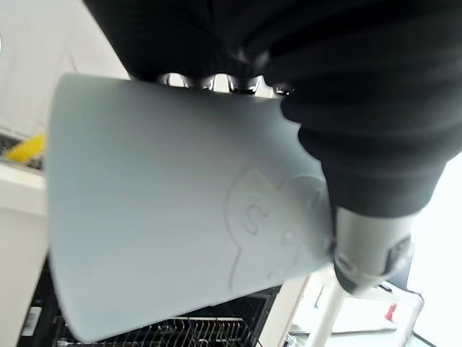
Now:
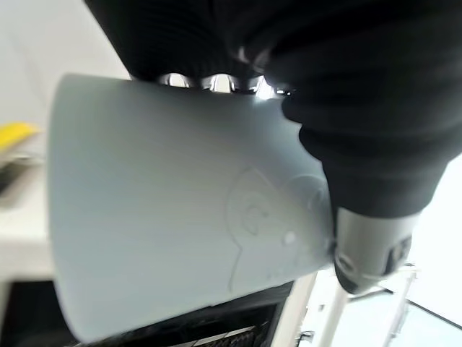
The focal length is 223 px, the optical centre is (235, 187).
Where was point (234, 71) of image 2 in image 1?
on the gripper
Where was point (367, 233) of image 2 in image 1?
on the gripper
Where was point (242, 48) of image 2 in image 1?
on the gripper
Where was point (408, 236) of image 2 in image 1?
on the gripper
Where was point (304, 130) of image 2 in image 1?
on the gripper
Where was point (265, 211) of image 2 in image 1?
moved
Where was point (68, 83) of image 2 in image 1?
on the gripper
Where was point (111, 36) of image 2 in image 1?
on the gripper
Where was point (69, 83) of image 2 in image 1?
on the gripper
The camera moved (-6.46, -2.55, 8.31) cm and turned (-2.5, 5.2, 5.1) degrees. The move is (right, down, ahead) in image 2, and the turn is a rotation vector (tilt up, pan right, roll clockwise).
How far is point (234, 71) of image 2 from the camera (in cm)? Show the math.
Match in image 1: it moves with the camera, so can't triangulate
Estimated depth ≈ 8.2 cm
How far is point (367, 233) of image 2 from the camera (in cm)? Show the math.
Match in image 1: it moves with the camera, so can't triangulate
Estimated depth ≈ 7.5 cm
